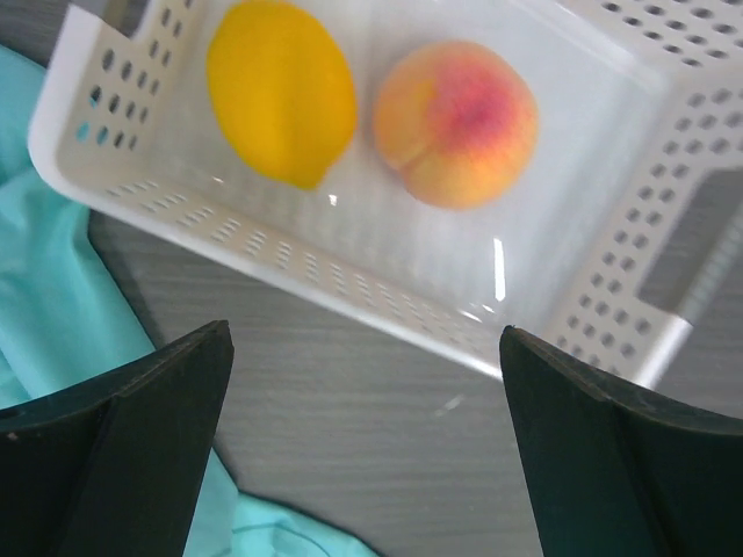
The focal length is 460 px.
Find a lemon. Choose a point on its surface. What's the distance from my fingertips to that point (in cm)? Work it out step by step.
Where the fingertips would meet: pixel (364, 332), depth ≈ 14.9 cm
Lemon: pixel (280, 80), depth ≈ 19.1 cm
Forward = object depth - fingertip depth = 19.1 - 14.9 = 4.2 cm
Right of the fingertips ≈ -3.6 cm
Down from the fingertips ≈ -10.1 cm
Straight-line distance = √(forward² + right² + down²) = √(4.2² + (-3.6)² + (-10.1)²) = 11.5 cm
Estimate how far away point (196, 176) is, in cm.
24.9
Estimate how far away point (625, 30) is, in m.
0.250
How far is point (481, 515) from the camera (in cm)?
33.2
